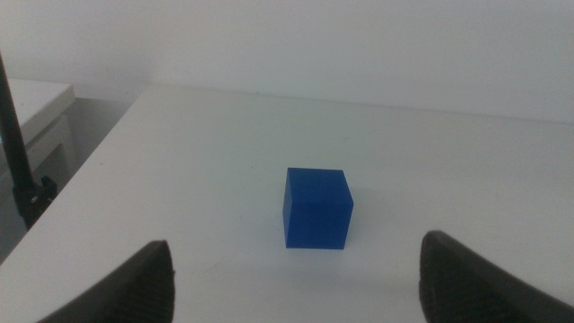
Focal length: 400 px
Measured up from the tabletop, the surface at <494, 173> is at 0.0 cm.
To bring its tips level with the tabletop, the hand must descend 15.4 cm.
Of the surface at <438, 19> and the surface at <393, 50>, the surface at <393, 50> is lower.
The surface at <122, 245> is 0.0 cm above the tabletop.
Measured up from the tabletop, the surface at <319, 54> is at 7.2 cm.
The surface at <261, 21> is 11.2 cm above the tabletop.
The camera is 24.0 cm above the tabletop.
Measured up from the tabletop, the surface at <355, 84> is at 3.2 cm.
